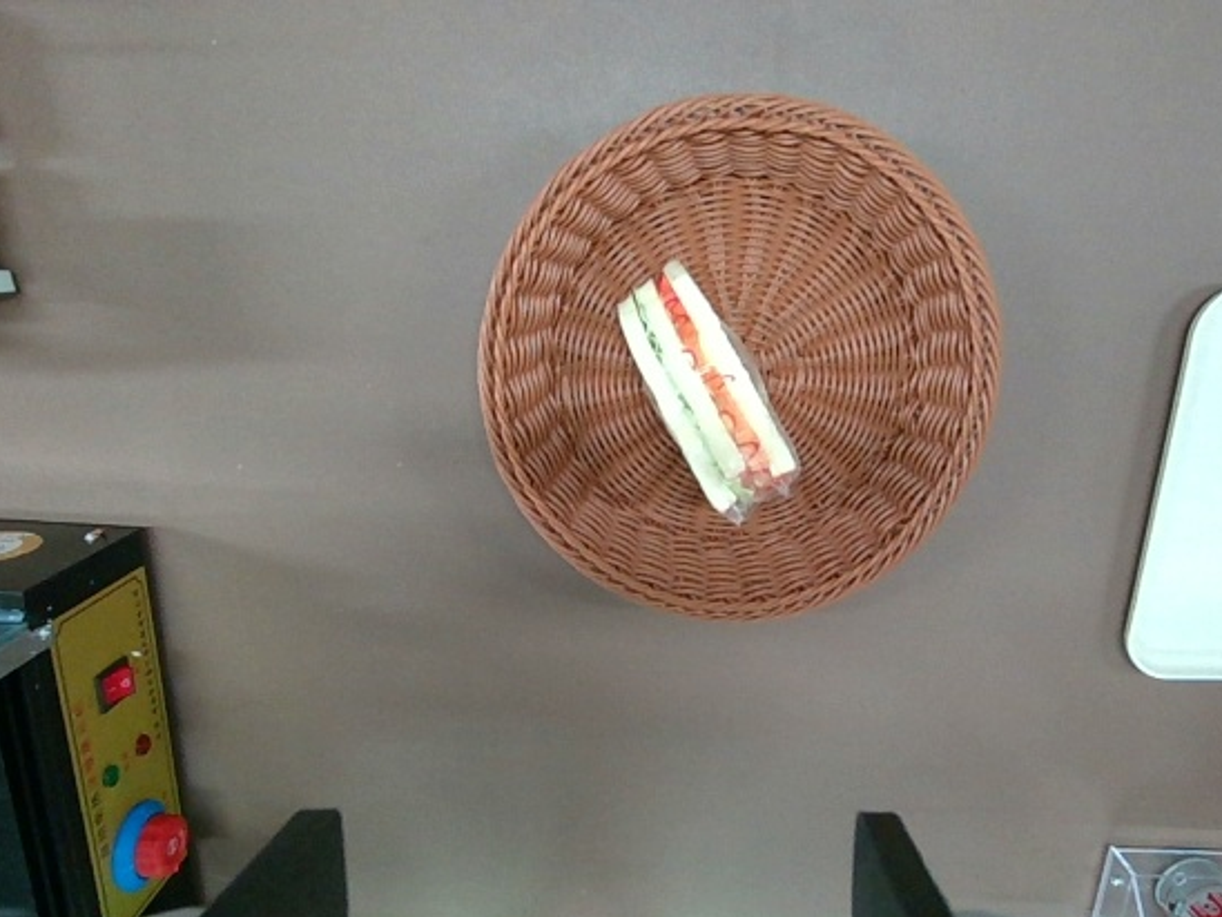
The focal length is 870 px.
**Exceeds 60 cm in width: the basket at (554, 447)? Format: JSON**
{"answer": false}

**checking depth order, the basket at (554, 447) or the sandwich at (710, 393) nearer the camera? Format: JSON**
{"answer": "sandwich"}

